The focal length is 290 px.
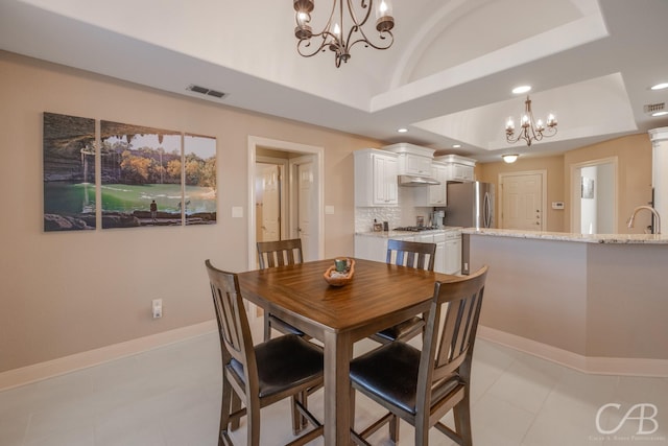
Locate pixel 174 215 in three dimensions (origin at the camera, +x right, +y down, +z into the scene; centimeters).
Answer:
(-157, -7, 285)

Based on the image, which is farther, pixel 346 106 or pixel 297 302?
pixel 346 106

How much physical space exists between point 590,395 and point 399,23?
3476mm

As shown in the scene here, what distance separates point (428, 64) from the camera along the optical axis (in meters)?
3.36

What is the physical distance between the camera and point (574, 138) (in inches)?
180

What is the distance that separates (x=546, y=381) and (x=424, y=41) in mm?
3348

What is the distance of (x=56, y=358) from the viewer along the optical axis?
2293 mm

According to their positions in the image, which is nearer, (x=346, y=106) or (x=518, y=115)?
(x=346, y=106)

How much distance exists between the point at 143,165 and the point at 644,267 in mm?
4186

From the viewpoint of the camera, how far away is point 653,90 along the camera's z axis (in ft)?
9.12

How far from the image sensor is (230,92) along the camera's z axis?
2801 millimetres

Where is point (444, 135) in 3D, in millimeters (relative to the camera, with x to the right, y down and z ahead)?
(1739, -1385, 4562)

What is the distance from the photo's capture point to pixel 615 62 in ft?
7.42

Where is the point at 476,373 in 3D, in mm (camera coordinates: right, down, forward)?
(1112, 1174, 2256)

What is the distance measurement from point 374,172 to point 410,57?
160 cm

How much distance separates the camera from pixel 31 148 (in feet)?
7.11

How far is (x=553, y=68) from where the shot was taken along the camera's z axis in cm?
235

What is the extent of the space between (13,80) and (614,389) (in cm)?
484

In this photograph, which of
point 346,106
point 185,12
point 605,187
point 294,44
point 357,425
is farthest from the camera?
point 605,187

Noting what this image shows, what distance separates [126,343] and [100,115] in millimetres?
1990

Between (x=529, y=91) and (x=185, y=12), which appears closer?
(x=185, y=12)

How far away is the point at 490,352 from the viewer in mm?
2570

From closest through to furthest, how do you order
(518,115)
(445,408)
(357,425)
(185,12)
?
(445,408) < (357,425) < (185,12) < (518,115)
